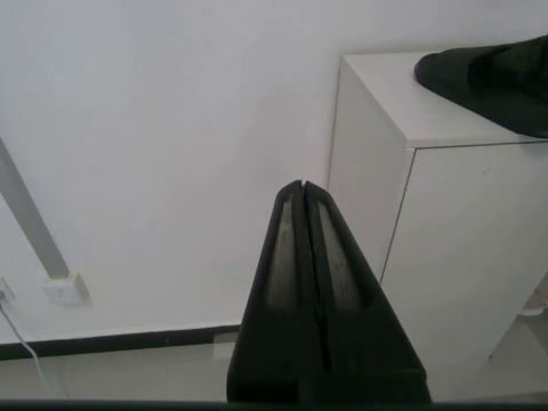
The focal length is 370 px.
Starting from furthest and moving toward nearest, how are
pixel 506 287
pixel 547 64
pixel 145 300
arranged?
pixel 145 300
pixel 506 287
pixel 547 64

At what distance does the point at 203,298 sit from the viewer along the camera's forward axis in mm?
766

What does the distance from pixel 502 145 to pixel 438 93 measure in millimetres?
95

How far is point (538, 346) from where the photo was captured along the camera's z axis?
745mm

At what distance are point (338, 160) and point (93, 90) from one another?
351 mm

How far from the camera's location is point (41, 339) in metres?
0.785

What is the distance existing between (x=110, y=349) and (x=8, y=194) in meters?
0.430

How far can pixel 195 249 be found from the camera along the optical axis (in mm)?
680

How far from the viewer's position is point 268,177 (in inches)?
23.81

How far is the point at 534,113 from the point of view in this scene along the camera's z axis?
1.015ft

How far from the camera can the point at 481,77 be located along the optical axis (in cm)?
35.0

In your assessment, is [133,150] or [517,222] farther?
[133,150]

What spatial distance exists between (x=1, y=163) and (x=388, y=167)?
0.533 meters

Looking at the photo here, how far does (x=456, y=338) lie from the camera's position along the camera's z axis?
0.521m

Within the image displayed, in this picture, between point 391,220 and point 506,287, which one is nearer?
point 391,220

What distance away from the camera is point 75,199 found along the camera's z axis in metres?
0.589

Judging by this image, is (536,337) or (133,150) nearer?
(133,150)

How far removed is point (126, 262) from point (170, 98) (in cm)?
32.8

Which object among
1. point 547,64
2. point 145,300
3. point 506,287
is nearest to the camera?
point 547,64

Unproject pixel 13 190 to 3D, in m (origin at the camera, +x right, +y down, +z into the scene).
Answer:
(-0.394, -0.023, 0.554)

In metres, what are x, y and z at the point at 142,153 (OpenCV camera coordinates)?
(-0.198, -0.078, 0.555)

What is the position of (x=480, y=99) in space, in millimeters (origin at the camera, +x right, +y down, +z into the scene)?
(187, -96, 337)

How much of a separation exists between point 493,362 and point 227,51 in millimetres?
751
